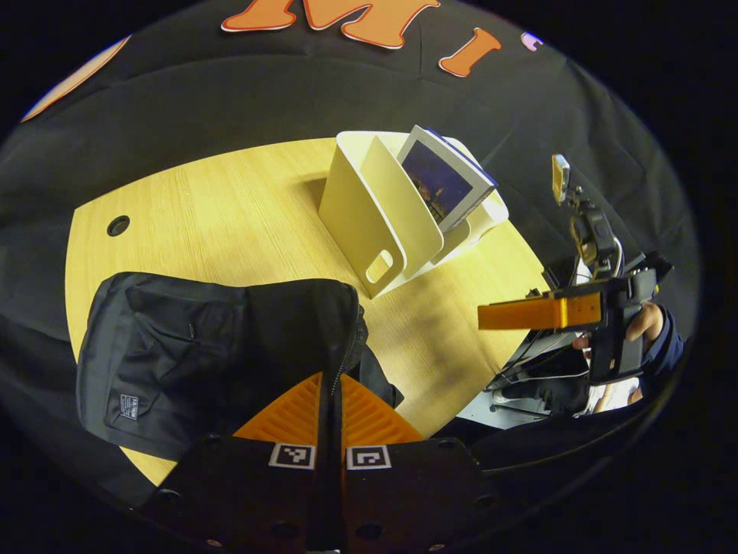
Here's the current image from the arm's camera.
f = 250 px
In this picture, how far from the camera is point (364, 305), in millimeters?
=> About 423 mm.
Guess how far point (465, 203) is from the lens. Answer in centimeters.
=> It's roughly 34.9 cm from the lens.
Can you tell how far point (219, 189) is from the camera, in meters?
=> 0.430 m from the camera.
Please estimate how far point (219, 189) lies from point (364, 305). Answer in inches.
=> 16.3 in or so.
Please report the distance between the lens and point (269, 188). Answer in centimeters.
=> Maybe 47.5 cm.
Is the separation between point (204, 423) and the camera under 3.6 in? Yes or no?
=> No.
